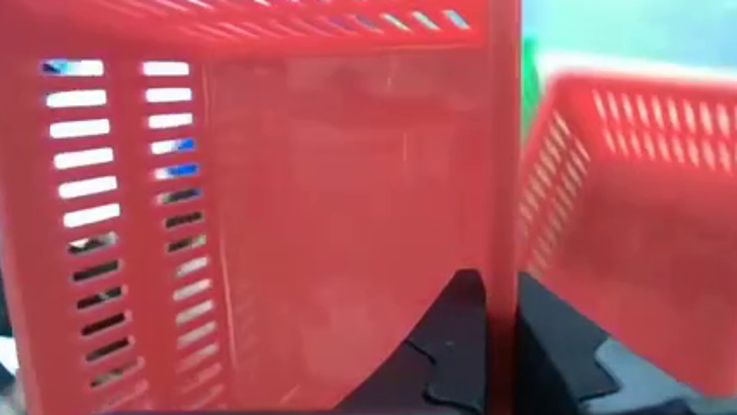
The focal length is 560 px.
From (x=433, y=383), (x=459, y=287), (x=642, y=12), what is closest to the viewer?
(x=433, y=383)

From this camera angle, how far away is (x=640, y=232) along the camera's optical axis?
0.873 ft

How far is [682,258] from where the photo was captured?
249 millimetres

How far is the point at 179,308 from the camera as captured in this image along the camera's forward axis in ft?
0.591

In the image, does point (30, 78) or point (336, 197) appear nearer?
point (30, 78)

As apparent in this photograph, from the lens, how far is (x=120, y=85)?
0.526 ft

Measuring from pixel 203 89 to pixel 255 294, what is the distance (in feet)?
0.218

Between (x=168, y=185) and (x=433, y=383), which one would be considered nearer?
(x=433, y=383)

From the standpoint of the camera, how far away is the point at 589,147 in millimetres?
287

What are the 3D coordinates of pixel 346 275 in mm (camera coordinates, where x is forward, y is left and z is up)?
(171, 6, -20)

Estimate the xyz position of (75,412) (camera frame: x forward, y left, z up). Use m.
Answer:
(0.152, 0.074, -0.052)

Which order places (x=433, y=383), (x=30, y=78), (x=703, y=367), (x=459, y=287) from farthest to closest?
(x=703, y=367) → (x=30, y=78) → (x=459, y=287) → (x=433, y=383)

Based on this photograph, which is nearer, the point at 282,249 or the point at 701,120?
the point at 282,249

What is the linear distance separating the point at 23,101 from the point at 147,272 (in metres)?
0.056

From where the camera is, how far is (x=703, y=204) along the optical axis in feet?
0.824

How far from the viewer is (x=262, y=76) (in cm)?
17.2

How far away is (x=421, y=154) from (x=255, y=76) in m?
0.057

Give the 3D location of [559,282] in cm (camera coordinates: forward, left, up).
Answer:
(28.0, -9.9, -3.9)

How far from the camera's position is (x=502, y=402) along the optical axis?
8.7 centimetres

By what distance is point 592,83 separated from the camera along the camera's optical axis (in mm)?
253

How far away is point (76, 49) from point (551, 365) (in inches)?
5.32

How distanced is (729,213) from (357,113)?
192 mm
